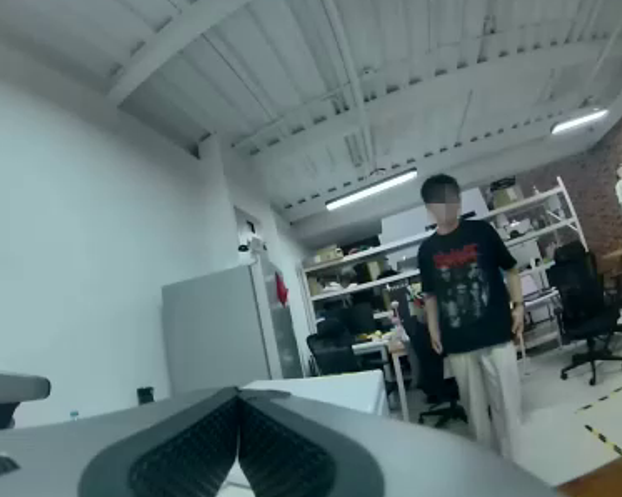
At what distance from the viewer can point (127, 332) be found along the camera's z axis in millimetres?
924

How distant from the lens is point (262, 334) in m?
1.01

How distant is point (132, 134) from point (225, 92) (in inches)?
31.76

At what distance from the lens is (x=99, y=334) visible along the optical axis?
78.0 centimetres

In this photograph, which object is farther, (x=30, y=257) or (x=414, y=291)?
(x=414, y=291)

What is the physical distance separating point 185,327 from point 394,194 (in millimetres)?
3782

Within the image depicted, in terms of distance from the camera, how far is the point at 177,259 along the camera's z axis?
1.43 m

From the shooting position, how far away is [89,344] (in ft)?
2.37

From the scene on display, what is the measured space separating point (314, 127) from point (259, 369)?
89.34 inches

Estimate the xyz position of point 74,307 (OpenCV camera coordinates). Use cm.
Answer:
(-94.2, 23.5, 70.8)

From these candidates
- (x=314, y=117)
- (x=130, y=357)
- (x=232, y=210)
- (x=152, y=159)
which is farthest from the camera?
(x=314, y=117)

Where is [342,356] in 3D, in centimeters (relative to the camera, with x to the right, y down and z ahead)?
(37.0, 112.3, 259.2)

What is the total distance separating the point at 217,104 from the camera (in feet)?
5.98

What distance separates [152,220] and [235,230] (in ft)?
2.13

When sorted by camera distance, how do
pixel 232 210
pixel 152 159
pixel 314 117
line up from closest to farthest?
pixel 152 159 < pixel 232 210 < pixel 314 117

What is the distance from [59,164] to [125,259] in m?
0.60

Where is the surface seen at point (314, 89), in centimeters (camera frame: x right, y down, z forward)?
(8.6, -134.0, 200.3)

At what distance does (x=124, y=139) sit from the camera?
4.123 feet

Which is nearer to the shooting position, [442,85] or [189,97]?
[189,97]

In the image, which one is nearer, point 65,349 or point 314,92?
point 65,349

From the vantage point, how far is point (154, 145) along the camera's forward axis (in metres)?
1.53

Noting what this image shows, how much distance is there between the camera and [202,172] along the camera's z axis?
2.01 meters

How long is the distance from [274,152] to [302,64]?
974 millimetres
